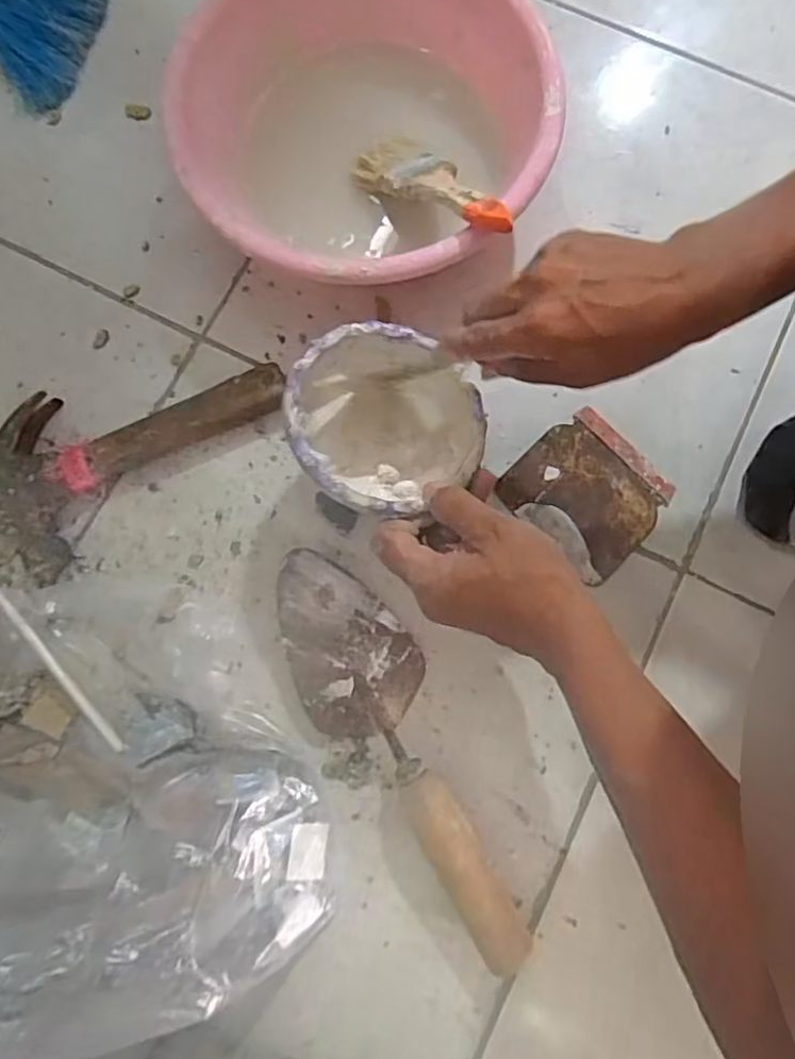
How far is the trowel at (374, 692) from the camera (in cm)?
43.5
